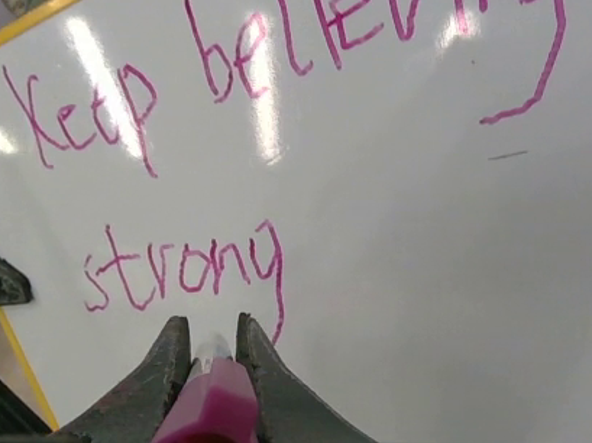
Q1. Is pixel (x=468, y=264) or pixel (x=135, y=433) the nearer one?
A1. pixel (x=135, y=433)

Q2. Is pixel (x=262, y=230) or pixel (x=540, y=99) the nearer one?
A2. pixel (x=540, y=99)

Q3. Is pixel (x=49, y=352) or pixel (x=329, y=186) the nearer one?
A3. pixel (x=329, y=186)

Q4. Find the distance between pixel (x=297, y=413) and the camera. (Unit: centimetres)
A4. Its depth is about 8.7 cm.

Q5. What is the Euclidean distance between pixel (x=297, y=413) and pixel (x=540, y=99) in centimetres?
A5. Close to 13.8 cm.

Q6. how far pixel (x=262, y=230) from pixel (x=135, y=433)
(Unit: centimetres)
A6. About 15.7 cm apart.

